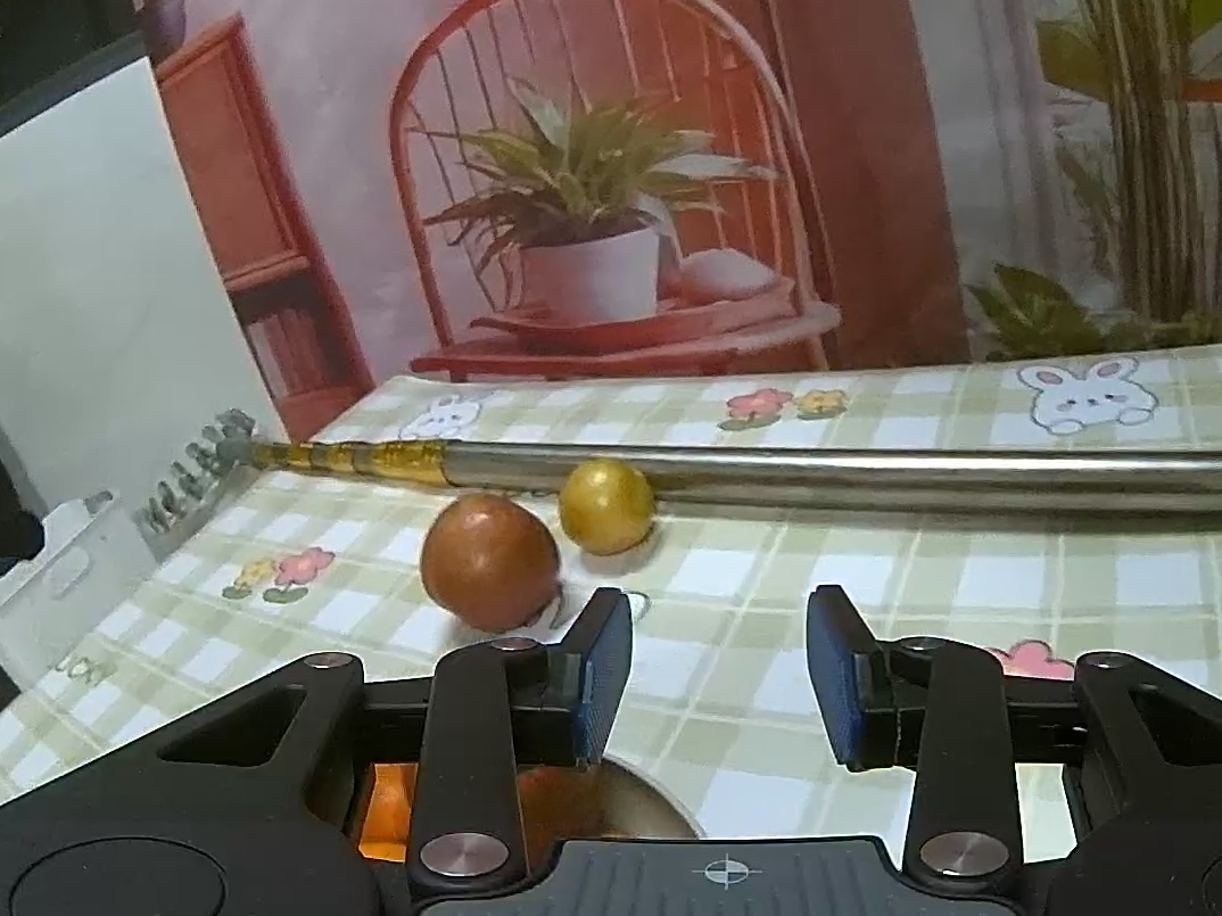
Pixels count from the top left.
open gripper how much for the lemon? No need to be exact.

Measured across, the lemon comes to 5 cm.

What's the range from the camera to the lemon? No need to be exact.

The range from the camera to the lemon is 40 cm.

